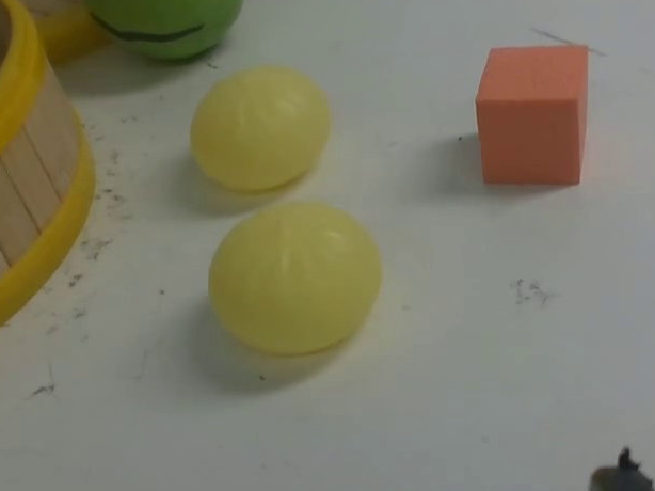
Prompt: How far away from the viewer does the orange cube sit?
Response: 32.1 centimetres.

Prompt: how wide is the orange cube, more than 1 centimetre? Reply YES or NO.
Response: YES.

